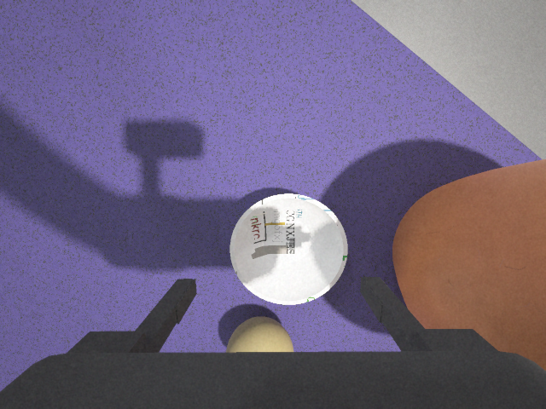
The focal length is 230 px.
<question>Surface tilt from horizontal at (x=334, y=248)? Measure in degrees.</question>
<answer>54</answer>
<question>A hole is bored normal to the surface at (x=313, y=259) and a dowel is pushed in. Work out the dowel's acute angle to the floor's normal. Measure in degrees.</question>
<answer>44</answer>
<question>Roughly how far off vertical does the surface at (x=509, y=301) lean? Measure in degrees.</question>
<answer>1</answer>
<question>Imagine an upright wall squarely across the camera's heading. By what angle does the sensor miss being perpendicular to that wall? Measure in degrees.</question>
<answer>11</answer>
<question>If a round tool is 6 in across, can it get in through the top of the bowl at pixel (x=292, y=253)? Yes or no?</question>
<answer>no</answer>
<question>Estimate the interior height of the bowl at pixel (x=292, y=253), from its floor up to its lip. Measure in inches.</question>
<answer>1</answer>
